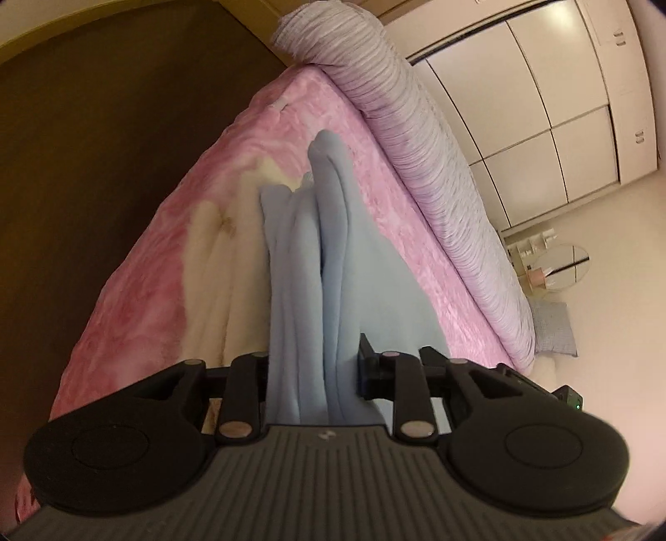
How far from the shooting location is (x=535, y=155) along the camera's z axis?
6.008 ft

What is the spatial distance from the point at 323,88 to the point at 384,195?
0.235 m

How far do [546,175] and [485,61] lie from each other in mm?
1045

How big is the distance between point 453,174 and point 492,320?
2.120ft

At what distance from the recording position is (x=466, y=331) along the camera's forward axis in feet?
2.564

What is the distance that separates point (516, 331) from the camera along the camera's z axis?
47.14 inches

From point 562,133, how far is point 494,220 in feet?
3.122

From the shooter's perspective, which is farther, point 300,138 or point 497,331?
point 497,331

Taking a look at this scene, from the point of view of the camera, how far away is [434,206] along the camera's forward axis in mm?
756

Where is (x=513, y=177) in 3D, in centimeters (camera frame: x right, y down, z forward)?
(142.7, -70.0, 201.0)

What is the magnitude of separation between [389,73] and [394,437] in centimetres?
68.9

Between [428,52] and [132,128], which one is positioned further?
[428,52]

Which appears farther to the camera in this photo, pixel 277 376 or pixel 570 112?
pixel 570 112

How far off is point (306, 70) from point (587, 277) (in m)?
2.486

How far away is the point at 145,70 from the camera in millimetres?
895

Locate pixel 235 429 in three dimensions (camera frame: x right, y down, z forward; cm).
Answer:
(-2.1, 3.6, 6.1)

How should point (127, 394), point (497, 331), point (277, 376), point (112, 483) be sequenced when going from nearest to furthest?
1. point (112, 483)
2. point (127, 394)
3. point (277, 376)
4. point (497, 331)

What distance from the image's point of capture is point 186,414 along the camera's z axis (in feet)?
0.222

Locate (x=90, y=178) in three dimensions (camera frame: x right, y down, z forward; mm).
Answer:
(-687, -262, 686)

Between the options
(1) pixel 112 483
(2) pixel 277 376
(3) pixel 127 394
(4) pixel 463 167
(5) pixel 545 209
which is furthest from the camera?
(5) pixel 545 209

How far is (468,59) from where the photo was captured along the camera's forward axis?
57.04 inches

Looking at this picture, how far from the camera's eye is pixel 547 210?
2.161 m

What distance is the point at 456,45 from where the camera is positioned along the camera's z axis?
1397 millimetres
